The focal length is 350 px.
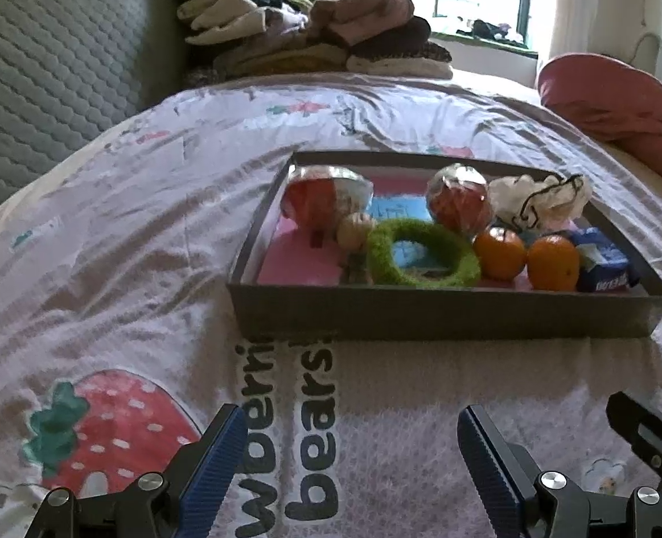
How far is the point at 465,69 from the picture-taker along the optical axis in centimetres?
238.8

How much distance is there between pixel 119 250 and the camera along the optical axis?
26.4 centimetres

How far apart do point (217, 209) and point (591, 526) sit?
33.1 cm

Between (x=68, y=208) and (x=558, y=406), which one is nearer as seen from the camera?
(x=558, y=406)

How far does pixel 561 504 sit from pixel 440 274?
18.2 centimetres

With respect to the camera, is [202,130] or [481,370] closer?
[481,370]

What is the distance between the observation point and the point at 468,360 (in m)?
0.17

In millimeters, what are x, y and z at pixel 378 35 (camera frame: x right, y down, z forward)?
(145, -817, 1016)

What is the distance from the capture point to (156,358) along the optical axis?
0.585ft

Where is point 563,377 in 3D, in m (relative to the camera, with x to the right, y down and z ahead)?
(0.127, 0.056, 0.155)

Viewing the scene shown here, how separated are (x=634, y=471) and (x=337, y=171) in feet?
0.88

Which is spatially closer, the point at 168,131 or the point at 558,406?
the point at 558,406

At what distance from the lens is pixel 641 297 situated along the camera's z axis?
0.524 feet

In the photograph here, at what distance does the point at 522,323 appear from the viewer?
17.6 cm

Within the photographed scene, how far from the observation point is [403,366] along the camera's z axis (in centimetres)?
17.2

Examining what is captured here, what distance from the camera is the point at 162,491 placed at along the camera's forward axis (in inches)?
2.53

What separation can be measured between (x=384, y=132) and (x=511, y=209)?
0.930 feet

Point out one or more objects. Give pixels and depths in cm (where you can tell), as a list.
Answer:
- figurine (353, 230): 23.1 cm
- green ring (421, 262)
